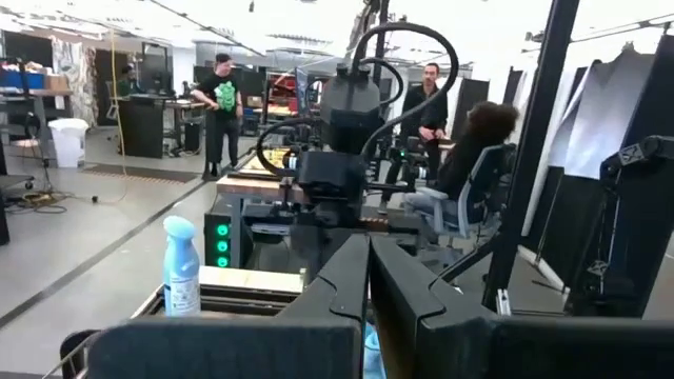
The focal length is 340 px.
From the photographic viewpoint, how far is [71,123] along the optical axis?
447.7cm

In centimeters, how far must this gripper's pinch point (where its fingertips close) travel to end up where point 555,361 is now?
7.5

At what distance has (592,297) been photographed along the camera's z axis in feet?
2.461

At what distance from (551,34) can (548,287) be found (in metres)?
2.613

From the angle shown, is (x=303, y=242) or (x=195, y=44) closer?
(x=303, y=242)

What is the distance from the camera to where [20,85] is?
12.462ft

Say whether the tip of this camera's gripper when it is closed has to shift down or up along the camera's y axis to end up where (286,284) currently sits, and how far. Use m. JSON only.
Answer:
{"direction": "down", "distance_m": 0.215}

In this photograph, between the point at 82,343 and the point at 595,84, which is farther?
the point at 595,84

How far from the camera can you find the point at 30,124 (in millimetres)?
4244

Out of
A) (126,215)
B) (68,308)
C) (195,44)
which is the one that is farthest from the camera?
(195,44)

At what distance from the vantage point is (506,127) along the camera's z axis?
2173 millimetres

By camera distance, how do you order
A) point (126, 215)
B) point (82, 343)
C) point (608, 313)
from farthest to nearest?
point (126, 215) > point (608, 313) > point (82, 343)

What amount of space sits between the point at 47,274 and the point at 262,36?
13.209 ft

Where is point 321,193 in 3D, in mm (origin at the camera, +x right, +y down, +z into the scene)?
(-17, 1, 333)

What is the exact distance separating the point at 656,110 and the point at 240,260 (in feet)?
7.966

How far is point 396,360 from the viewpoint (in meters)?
0.074

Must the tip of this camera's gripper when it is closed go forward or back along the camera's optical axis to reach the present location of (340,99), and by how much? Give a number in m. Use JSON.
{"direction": "forward", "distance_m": 0.229}

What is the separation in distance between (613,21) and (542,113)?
4666 millimetres

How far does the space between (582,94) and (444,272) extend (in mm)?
3021

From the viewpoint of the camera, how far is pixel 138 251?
2731 mm

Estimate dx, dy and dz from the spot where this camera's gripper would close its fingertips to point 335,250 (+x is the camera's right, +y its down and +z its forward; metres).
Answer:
(-0.014, 0.036, 0.217)

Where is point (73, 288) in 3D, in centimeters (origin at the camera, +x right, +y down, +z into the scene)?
(-173.1, 62.9, 219.5)

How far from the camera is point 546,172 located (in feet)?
10.327

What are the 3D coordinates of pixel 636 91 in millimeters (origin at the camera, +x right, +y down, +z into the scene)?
(1812, -618, 2053)

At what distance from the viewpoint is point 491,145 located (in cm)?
221.7

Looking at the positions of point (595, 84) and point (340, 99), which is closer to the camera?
point (340, 99)

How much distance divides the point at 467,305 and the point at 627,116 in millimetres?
2714
